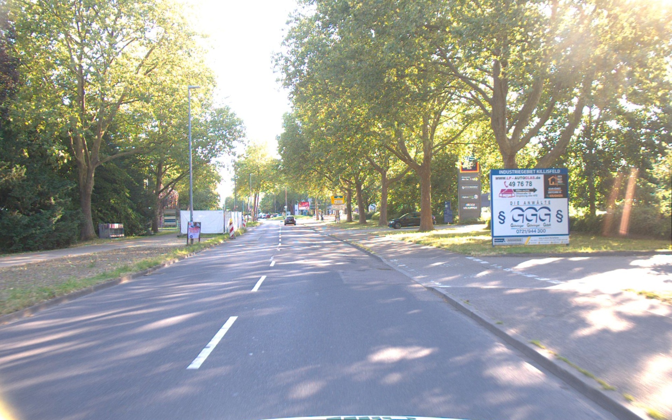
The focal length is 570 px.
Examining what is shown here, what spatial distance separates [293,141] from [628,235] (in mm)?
49157

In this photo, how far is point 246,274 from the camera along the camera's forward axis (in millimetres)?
15888

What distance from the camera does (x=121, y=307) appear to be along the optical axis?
34.2ft

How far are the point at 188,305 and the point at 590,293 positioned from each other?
719 cm

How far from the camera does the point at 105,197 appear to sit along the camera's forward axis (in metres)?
45.6

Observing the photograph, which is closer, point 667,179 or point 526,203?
point 667,179

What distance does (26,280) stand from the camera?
14177 mm

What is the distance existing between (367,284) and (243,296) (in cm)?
343

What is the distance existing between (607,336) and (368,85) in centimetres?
1936

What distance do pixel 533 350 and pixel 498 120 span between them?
21.4 metres

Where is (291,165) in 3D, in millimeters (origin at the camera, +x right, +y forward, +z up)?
(-6829, 77236, 5410)

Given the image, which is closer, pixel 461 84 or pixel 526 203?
pixel 526 203

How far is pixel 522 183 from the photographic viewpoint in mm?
21908

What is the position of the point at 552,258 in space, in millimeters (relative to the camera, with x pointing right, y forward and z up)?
(6715, 17971, -1563)

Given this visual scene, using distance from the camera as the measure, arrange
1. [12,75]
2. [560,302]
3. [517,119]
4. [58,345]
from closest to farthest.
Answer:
[58,345]
[560,302]
[12,75]
[517,119]

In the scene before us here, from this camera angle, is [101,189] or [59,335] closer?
[59,335]

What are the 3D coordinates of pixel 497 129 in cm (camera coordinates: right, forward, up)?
(738, 2670, 346)

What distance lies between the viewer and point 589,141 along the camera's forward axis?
3368 cm

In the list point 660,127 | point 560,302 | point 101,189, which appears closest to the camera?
point 560,302

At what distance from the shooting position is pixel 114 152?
4964cm

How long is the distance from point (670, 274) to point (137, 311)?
11.4m

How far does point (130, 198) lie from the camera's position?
146ft

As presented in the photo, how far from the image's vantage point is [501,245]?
71.5 ft
